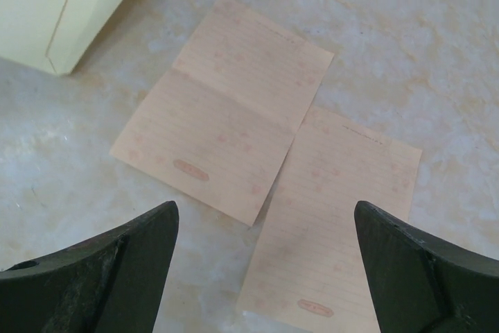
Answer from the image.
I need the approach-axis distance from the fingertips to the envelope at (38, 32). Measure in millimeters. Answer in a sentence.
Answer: Along the tool axis, the envelope at (38, 32) sits beyond the tool tip by 191 mm.
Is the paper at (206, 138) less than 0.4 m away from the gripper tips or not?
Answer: Yes.
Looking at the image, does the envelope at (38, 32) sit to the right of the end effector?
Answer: No.
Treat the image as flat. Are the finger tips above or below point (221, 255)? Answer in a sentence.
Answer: The finger tips appear above point (221, 255) in the image.
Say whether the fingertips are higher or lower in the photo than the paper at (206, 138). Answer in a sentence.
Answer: The fingertips are lower in the photo.
